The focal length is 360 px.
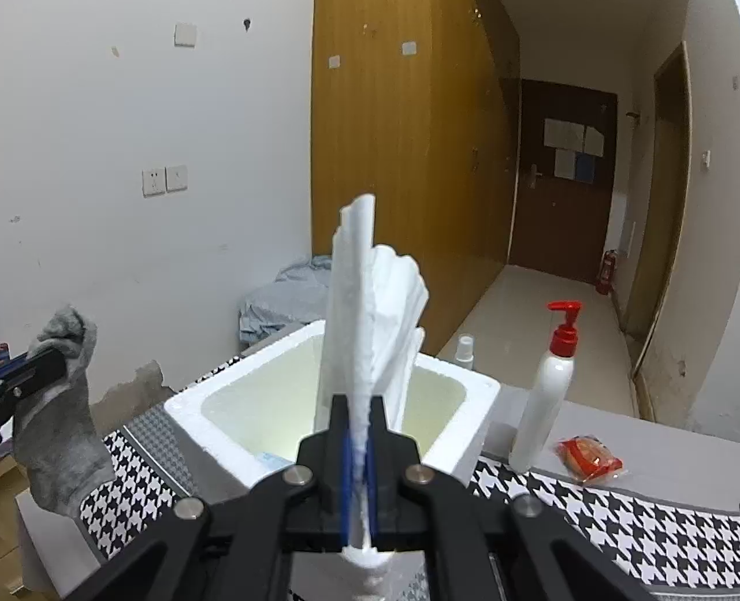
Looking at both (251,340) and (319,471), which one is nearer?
(319,471)

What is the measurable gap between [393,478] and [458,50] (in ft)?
5.979

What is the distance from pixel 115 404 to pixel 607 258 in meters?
3.932

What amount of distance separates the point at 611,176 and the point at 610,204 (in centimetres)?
29.4

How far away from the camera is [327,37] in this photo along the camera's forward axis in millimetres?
1292

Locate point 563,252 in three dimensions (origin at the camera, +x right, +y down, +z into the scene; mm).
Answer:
(2064, -530, 3352)

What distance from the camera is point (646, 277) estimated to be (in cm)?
205.5

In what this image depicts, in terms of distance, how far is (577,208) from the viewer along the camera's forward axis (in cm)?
312.9

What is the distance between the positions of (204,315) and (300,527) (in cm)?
134.8

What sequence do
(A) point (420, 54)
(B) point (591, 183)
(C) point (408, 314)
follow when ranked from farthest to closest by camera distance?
(B) point (591, 183) > (A) point (420, 54) > (C) point (408, 314)

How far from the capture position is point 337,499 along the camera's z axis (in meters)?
0.070

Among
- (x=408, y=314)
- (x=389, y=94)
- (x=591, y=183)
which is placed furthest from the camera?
(x=591, y=183)

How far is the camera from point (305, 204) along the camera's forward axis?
1630mm

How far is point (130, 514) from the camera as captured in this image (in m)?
0.258

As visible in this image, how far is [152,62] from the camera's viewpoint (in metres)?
0.779

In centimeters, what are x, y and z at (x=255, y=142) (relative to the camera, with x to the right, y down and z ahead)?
(-45.1, -63.5, 125.9)

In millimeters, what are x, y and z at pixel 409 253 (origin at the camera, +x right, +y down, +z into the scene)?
(170, -199, 1492)

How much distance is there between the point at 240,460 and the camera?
0.171 m

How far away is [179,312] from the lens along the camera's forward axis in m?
1.152

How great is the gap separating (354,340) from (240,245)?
1.352 m

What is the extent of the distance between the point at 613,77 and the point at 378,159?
3.114 metres

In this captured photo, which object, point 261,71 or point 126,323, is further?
point 261,71

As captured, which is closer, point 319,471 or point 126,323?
point 319,471
